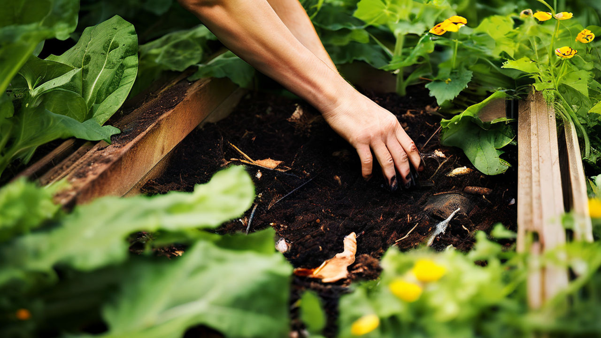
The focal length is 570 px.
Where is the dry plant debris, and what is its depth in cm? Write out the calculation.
Position in the image: (334, 263)
Endpoints: (311, 277), (356, 247)
Size in the image = sqrt((356 - 311)**2 + (277 - 247)**2) = 54 px
Physical size ~ 8.5 cm
Distance = focal length * physical size / size in the image = 570 * 8.5 / 54 = 89.7 cm
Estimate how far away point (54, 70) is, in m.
0.977
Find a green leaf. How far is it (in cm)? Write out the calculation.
Position in the image: (104, 65)
Endpoints: (98, 122), (111, 18)
Size in the image = sqrt((111 - 98)**2 + (122 - 18)**2) = 105 px
Physical size ~ 19.5 cm
Distance = focal length * physical size / size in the image = 570 * 19.5 / 105 = 105.9 cm
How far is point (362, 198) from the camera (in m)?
1.057
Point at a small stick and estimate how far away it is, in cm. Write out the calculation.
Position in the image: (292, 192)
Endpoints: (267, 208), (317, 175)
Size in the image = sqrt((317 - 267)**2 + (208 - 175)**2) = 60 px
Physical size ~ 11.2 cm
Distance = focal length * physical size / size in the image = 570 * 11.2 / 60 = 106.4 cm
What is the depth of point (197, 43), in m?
1.305
